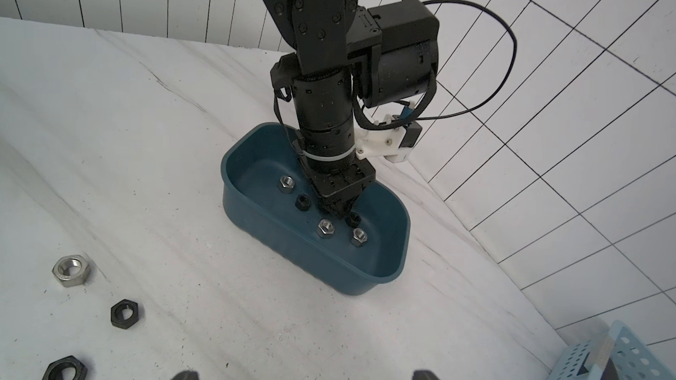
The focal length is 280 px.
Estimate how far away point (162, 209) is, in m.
0.334
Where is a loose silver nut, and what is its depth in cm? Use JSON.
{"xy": [70, 270], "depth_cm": 26.2}
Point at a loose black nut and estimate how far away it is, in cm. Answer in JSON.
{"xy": [125, 314], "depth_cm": 25.9}
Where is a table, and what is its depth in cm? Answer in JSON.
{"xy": [219, 322], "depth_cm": 28.4}
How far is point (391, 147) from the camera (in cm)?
30.3
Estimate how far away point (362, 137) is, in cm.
29.9
